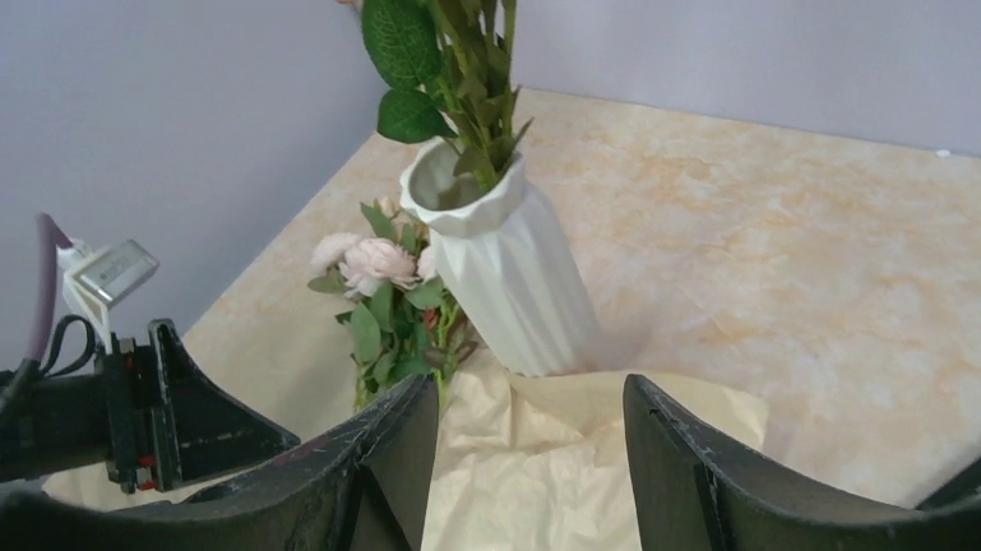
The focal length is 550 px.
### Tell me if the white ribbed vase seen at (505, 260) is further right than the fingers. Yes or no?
No.

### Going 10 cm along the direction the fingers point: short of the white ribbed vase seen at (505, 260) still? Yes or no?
Yes.

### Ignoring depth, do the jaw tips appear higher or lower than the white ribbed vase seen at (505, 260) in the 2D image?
Lower.

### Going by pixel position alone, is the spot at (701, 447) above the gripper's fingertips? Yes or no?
No.

